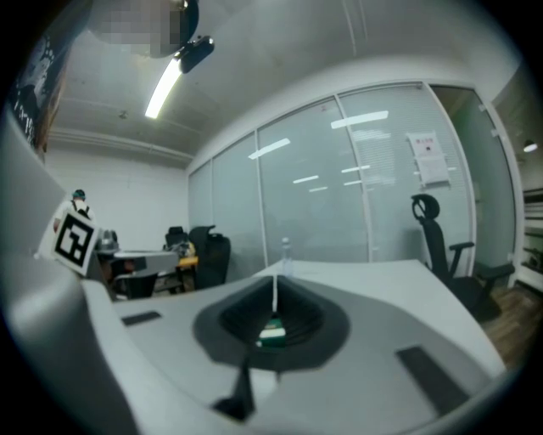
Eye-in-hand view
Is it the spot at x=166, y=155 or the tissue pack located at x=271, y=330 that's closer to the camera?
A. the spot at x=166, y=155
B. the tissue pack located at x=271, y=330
B
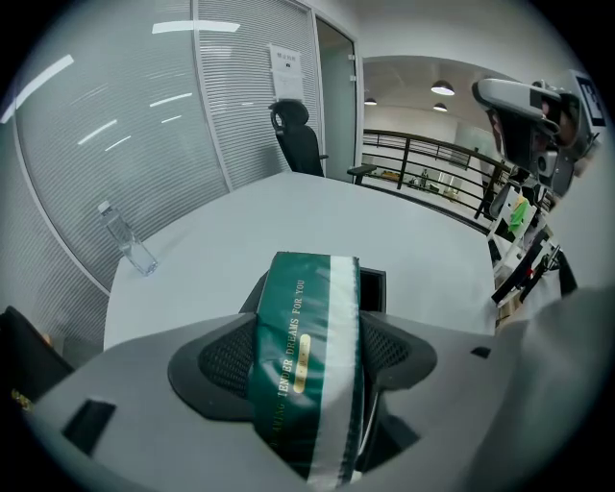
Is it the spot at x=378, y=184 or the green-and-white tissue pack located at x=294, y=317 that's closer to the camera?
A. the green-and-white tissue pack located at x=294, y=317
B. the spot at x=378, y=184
A
